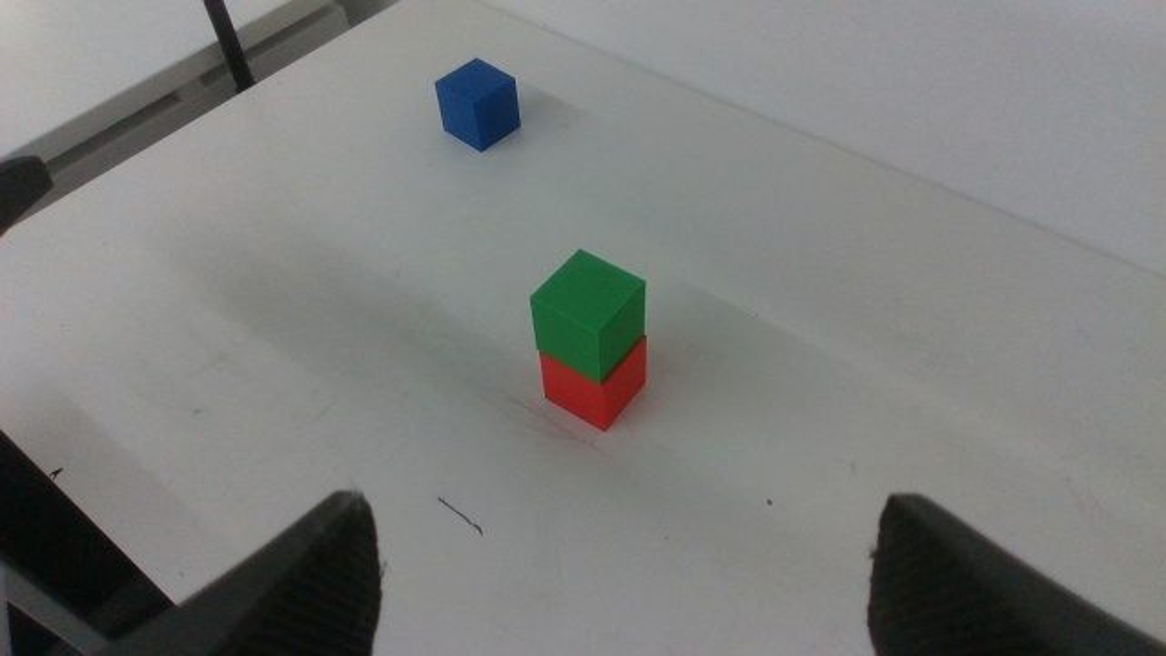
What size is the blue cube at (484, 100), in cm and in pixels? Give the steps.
Physical span ≈ 7.6 cm
Opposite edges: (443, 125), (516, 82)
Span in pixels = sqrt((516 - 443)^2 + (125 - 82)^2) = 85 px
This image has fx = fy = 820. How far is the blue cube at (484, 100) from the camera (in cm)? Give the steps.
Distance from the camera = focal length * physical span / span in pixels = 820 * 7.6 / 85 = 73.3 cm
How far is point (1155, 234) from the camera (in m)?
0.606
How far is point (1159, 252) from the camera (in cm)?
61.3
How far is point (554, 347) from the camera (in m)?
0.510
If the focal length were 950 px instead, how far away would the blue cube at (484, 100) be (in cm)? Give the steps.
Distance from the camera = focal length * physical span / span in pixels = 950 * 7.6 / 85 = 84.9 cm
